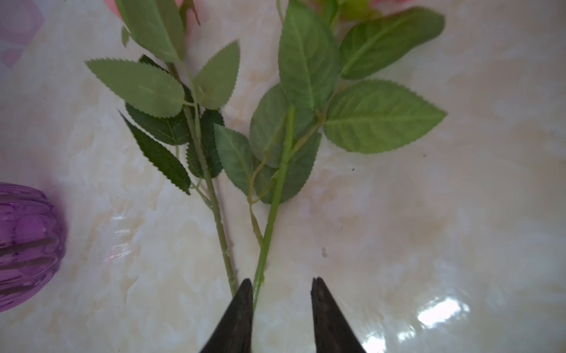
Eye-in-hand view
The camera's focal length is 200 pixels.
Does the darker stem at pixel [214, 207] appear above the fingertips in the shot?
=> Yes.
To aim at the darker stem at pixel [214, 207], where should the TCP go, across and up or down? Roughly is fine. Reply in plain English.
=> Move the gripper 2 inches to the left and 0 inches up.
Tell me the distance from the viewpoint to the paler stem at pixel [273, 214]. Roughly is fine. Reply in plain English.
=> The camera is 5 inches from the paler stem at pixel [273, 214].
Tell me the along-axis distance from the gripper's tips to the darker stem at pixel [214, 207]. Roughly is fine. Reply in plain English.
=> 2 inches along the approach axis.
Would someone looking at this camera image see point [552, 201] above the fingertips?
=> Yes.
